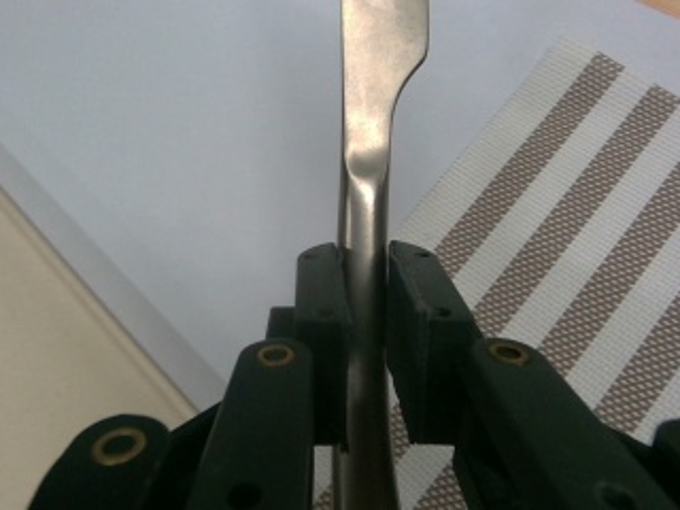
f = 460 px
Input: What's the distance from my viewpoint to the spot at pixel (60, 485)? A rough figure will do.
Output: ~5 cm
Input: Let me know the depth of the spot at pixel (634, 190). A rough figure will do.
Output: ~16 cm
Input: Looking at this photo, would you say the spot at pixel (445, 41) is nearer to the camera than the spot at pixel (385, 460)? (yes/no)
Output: No
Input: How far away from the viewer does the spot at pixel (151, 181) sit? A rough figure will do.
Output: ~18 cm
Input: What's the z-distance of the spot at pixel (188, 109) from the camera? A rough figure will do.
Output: ~19 cm
